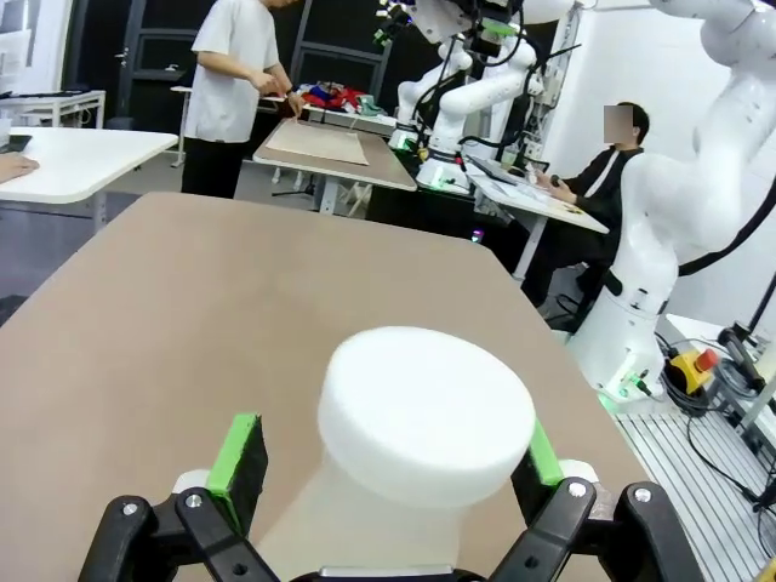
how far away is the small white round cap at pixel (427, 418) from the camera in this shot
I'd say 3.4 in.
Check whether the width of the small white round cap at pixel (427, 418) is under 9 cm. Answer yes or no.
yes
